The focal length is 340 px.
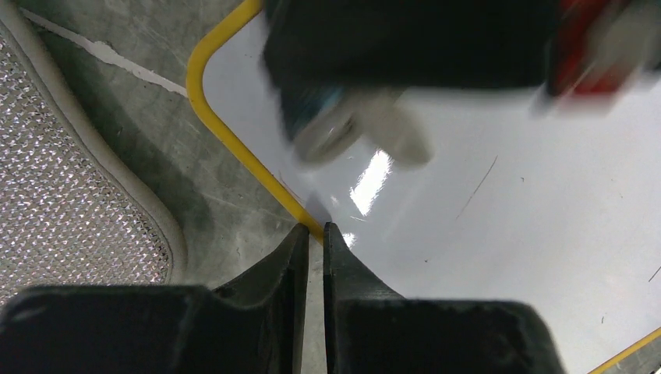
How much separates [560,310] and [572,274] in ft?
0.085

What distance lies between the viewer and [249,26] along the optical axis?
4.45 inches

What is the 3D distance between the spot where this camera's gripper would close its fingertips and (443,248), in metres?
0.063

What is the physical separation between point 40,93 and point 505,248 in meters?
0.199

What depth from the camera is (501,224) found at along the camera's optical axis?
0.528ft

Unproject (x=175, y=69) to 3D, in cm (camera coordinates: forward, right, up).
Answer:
(11.5, -5.3, 4.1)

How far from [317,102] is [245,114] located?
2.7cm

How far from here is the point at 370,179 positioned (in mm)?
143

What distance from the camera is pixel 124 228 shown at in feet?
0.413

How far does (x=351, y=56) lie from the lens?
8.5 cm

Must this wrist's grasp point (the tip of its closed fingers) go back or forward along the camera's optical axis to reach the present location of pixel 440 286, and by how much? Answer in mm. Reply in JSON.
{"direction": "forward", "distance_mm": 22}

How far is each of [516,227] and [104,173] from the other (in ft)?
0.582

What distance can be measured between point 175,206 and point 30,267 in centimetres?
6.0

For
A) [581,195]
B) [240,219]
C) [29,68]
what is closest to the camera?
[29,68]

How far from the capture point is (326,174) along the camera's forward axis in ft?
0.455

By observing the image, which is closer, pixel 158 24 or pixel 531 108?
pixel 158 24

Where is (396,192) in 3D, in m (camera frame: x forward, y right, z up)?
(0.147, 0.029, -0.002)

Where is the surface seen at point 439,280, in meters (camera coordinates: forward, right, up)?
(0.169, 0.055, -0.046)

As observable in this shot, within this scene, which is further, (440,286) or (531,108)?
(440,286)

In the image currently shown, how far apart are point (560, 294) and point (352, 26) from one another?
19.2cm

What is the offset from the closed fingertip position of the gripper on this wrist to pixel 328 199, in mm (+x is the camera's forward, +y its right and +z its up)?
(-6, 6, 13)

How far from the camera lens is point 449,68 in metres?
0.074

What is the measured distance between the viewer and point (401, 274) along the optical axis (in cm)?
16.4

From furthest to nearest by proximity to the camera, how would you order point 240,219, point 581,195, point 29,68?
1. point 581,195
2. point 240,219
3. point 29,68

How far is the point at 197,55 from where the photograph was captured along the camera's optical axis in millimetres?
113

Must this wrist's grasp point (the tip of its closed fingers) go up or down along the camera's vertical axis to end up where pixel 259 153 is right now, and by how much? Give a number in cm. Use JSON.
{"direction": "up", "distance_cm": 3.1}

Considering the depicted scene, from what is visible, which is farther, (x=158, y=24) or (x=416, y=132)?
(x=416, y=132)
